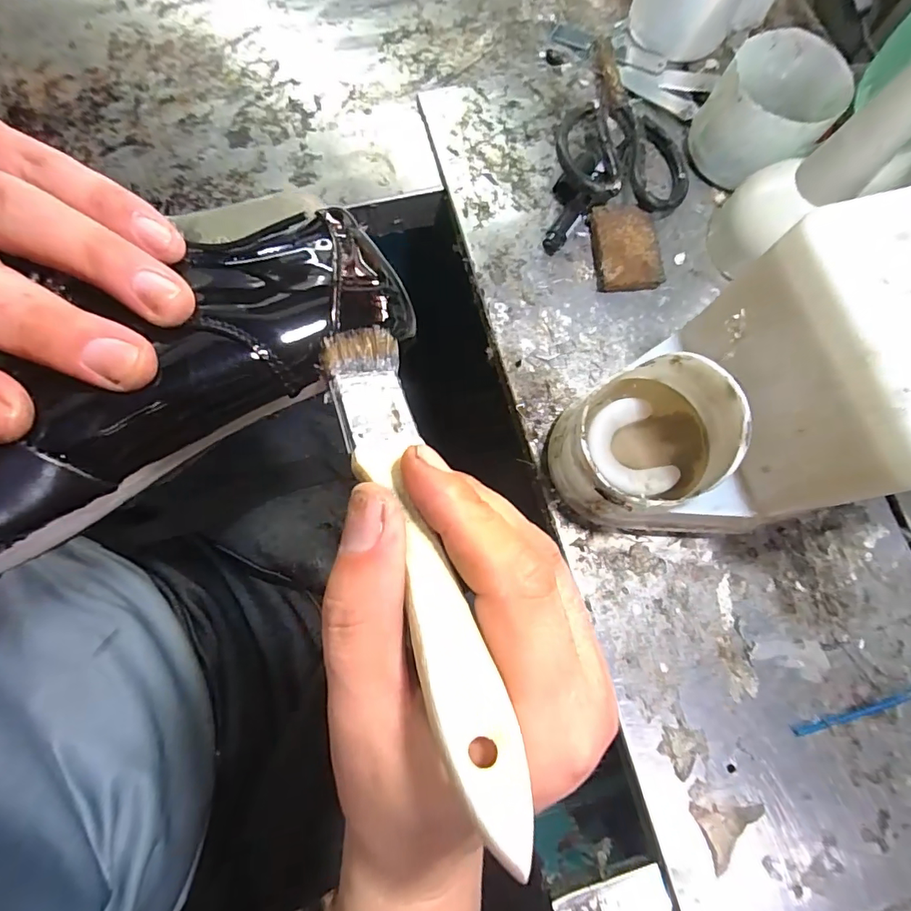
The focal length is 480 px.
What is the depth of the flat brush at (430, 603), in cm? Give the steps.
Edges: (346, 330), (525, 882)
Real size across the view ~ 16.1 cm
Size in the image = sqrt((525 - 346)**2 + (882 - 330)**2) = 580 px
Depth = focal length * real size / size in the image = 480 * 16.1 / 580 = 13.3 cm
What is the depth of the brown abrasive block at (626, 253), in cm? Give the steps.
Edges: (619, 204), (632, 291)
Real size across the view ~ 6.9 cm
Size in the image = sqrt((632 - 619)**2 + (291 - 204)**2) = 88 px
Depth = focal length * real size / size in the image = 480 * 6.9 / 88 = 37.6 cm
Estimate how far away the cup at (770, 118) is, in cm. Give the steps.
Edges: (823, 39), (712, 185)
Real size across the view ~ 14.3 cm
Size in the image = sqrt((823 - 712)**2 + (185 - 39)**2) = 183 px
Depth = focal length * real size / size in the image = 480 * 14.3 / 183 = 37.5 cm
